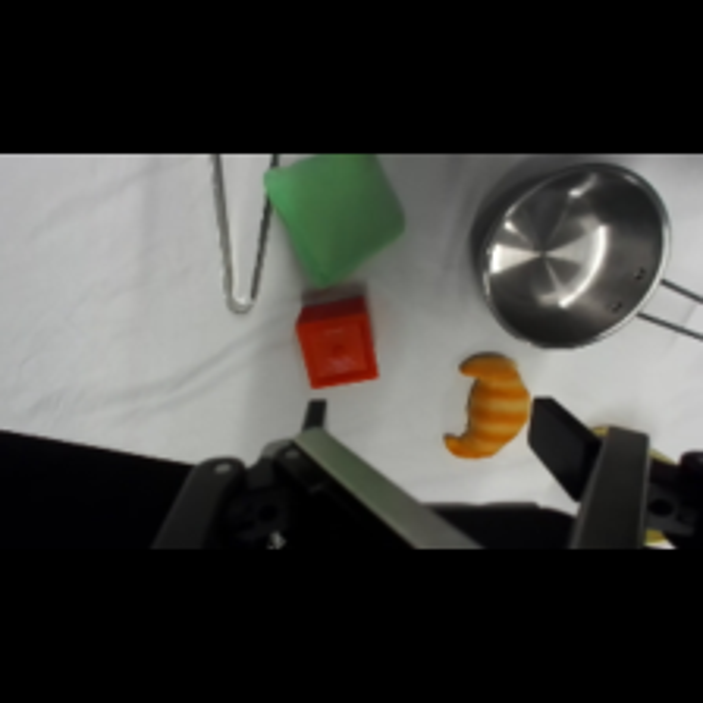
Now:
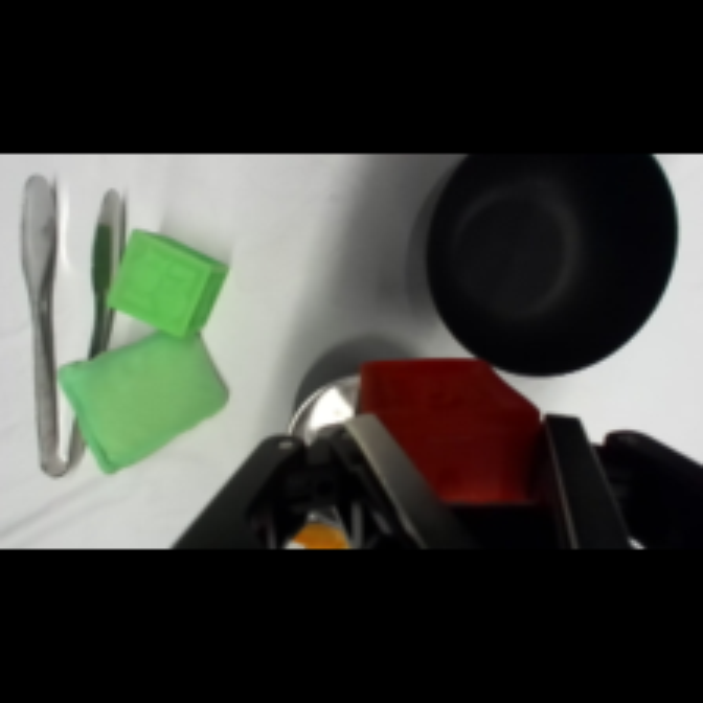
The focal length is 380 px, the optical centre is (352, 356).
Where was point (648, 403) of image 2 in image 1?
out of view
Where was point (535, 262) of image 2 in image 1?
out of view
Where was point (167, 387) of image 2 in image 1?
[357, 201]
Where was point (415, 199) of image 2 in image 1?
out of view
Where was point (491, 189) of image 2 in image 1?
out of view
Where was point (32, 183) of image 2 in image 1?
out of view
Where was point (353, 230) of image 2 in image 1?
out of view
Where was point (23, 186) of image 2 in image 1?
out of view
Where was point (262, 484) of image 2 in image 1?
on the gripper
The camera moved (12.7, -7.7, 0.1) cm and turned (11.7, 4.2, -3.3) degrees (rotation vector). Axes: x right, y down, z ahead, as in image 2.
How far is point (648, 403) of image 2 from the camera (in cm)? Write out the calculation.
Match in image 1: out of view, so can't triangulate
Depth by eye ≈ 35.3 cm
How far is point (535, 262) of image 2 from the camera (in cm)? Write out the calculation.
Match in image 1: out of view, so can't triangulate
Depth by eye ≈ 32.0 cm
